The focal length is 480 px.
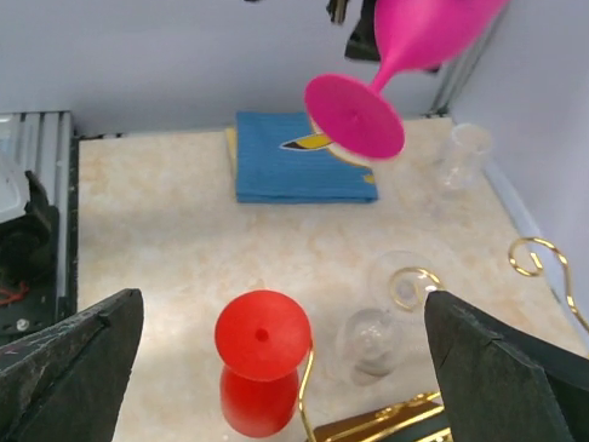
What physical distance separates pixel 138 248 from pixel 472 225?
0.54m

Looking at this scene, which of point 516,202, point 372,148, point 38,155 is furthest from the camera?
point 516,202

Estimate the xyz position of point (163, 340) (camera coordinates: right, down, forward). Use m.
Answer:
(-0.170, 0.155, 0.610)

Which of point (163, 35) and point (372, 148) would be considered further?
point (163, 35)

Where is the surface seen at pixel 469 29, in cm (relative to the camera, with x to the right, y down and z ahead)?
(12.1, -13.2, 32.8)

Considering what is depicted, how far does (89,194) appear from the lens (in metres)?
0.73

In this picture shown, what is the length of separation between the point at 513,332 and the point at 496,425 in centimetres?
2.0

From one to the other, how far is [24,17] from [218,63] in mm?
290

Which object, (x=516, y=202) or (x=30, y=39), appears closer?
(x=30, y=39)

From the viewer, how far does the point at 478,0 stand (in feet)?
1.05

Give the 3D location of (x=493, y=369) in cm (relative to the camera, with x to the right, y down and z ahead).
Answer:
(4.3, 3.2, 10.0)

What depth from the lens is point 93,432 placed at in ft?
0.36

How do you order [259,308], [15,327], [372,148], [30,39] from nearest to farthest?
1. [372,148]
2. [259,308]
3. [15,327]
4. [30,39]

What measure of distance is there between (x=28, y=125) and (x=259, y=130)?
385 millimetres

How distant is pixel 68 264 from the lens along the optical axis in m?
0.65

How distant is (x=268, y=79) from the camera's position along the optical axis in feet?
2.83

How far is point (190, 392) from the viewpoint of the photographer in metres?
0.58

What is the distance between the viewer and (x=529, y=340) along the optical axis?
0.326 ft

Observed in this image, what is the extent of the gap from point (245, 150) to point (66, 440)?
711 millimetres

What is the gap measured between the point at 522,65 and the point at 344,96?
652 millimetres

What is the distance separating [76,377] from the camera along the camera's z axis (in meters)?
0.10

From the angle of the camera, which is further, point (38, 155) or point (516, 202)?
point (516, 202)

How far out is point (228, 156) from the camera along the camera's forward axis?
815 mm
